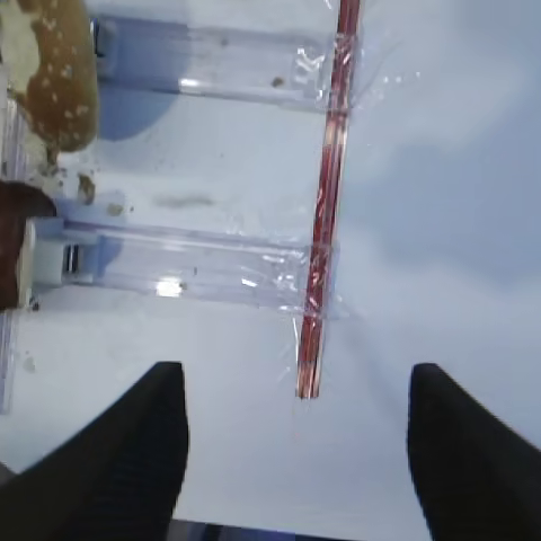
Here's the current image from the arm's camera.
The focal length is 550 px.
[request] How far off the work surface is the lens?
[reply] Around 288 mm
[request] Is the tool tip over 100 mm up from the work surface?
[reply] Yes
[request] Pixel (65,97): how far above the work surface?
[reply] Around 70 mm
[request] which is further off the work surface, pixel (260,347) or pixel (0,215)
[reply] Pixel (0,215)
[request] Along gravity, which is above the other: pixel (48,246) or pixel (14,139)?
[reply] Pixel (48,246)
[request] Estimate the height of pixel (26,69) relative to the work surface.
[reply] Around 74 mm
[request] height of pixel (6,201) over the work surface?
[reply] Around 51 mm
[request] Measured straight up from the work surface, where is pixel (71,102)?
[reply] Around 68 mm
